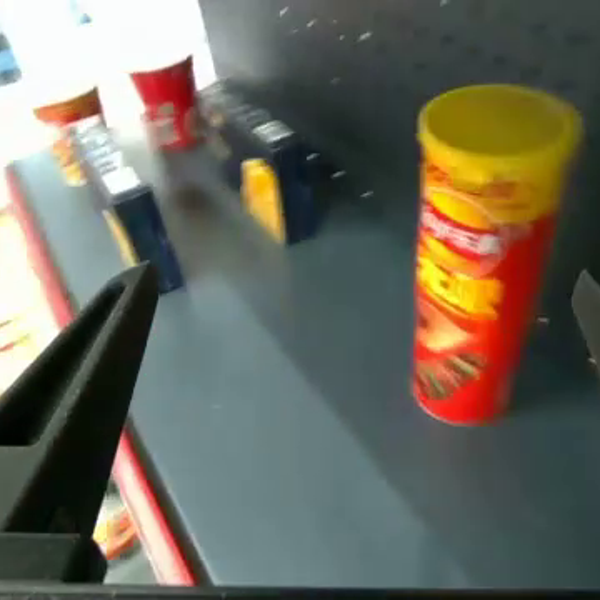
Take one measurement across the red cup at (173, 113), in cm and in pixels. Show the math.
True size: about 9.2 cm
Endpoints: (161, 69), (183, 146)
Size in pixels = sqrt((183 - 161)^2 + (146 - 69)^2) = 80 px
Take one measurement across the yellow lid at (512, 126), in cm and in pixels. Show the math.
True size: about 7.0 cm
Endpoints: (421, 139), (579, 118)
Size in pixels = sqrt((579 - 421)^2 + (139 - 118)^2) = 159 px
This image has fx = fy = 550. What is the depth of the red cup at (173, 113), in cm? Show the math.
Distance = focal length * true size / size in pixels = 550 * 9.2 / 80 = 63.2 cm
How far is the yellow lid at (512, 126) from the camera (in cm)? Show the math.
Distance = focal length * true size / size in pixels = 550 * 7.0 / 159 = 24.2 cm
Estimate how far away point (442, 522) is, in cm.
33.3
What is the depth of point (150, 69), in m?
0.59
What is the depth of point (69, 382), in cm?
9.2
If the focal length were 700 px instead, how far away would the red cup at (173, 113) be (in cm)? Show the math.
Distance = focal length * true size / size in pixels = 700 * 9.2 / 80 = 80.5 cm
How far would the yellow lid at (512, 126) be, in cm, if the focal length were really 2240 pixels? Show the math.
Distance = focal length * true size / size in pixels = 2240 * 7.0 / 159 = 98.6 cm
